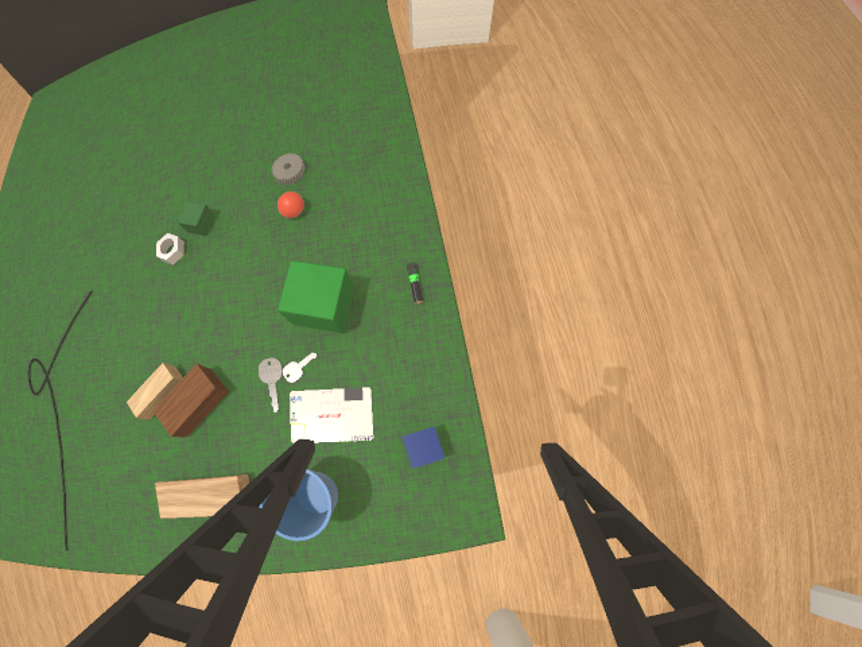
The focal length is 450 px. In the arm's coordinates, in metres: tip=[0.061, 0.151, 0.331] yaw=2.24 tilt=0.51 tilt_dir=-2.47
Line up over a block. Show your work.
Block: pixel (423, 448)
Spot straight below the gripper: (427, 443)
Offset right in the picture ~ -0.004 m
Offset up in the picture ~ -0.005 m
Picture right, in the arm's axes = (cos(yaw), sin(yaw)) = (cos(2.24), sin(2.24)) = (-0.620, 0.784)
Picture up, in the arm's axes = (-sin(yaw), cos(yaw)) = (-0.784, -0.620)
Move = offset right * picture right + offset up * picture up = -0.004 * (-0.620, 0.784) + (-0.005) * (-0.784, -0.620) = (0.006, 0.000) m
Target = tip + move = (0.061, 0.151) + (0.006, 0.000) = (0.067, 0.151) m
Length of the move = sqrt(0.006**2 + 0.000**2) = 0.006 m
Already lined up (within 0.02 m)? 0.006 < 0.02, so yes
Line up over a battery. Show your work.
Battery: pixel (415, 283)
Spot straight below the gripper: (427, 443)
Offset right in the picture ~ -0.016 m
Offset up in the picture ~ 0.164 m
Picture right, in the arm's axes = (cos(yaw), sin(yaw)) = (cos(2.24), sin(2.24)) = (-0.620, 0.784)
Picture up, in the arm's axes = (-sin(yaw), cos(yaw)) = (-0.784, -0.620)
Move = offset right * picture right + offset up * picture up = -0.016 * (-0.620, 0.784) + 0.164 * (-0.784, -0.620) = (-0.119, -0.114) m
Target = tip + move = (0.061, 0.151) + (-0.119, -0.114) = (-0.058, 0.037) m
Length of the move = sqrt((-0.119)**2 + (-0.114)**2) = 0.165 m
Already lined up (within 0.02 m)? 0.165 >= 0.02, so no
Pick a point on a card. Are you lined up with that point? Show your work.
Card: pixel (332, 415)
Spot straight below the gripper: (427, 443)
Offset right in the picture ~ -0.098 m
Offset up in the picture ~ 0.025 m
Picture right, in the arm's axes = (cos(yaw), sin(yaw)) = (cos(2.24), sin(2.24)) = (-0.620, 0.784)
Picture up, in the arm's axes = (-sin(yaw), cos(yaw)) = (-0.784, -0.620)
Move = offset right * picture right + offset up * picture up = -0.098 * (-0.620, 0.784) + 0.025 * (-0.784, -0.620) = (0.041, -0.092) m
Target = tip + move = (0.061, 0.151) + (0.041, -0.092) = (0.102, 0.059) m
Length of the move = sqrt(0.041**2 + (-0.092)**2) = 0.101 m
Lined up (within 0.02 m)? 0.101 >= 0.02, so no
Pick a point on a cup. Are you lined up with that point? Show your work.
Cup: pixel (309, 507)
Spot straight below the gripper: (427, 443)
Offset right in the picture ~ -0.118 m
Offset up in the picture ~ -0.071 m
Picture right, in the arm's axes = (cos(yaw), sin(yaw)) = (cos(2.24), sin(2.24)) = (-0.620, 0.784)
Picture up, in the arm's axes = (-sin(yaw), cos(yaw)) = (-0.784, -0.620)
Move = offset right * picture right + offset up * picture up = -0.118 * (-0.620, 0.784) + (-0.071) * (-0.784, -0.620) = (0.129, -0.048) m
Target = tip + move = (0.061, 0.151) + (0.129, -0.048) = (0.190, 0.103) m
Length of the move = sqrt(0.129**2 + (-0.048)**2) = 0.138 m
Lined up (within 0.02 m)? 0.138 >= 0.02, so no
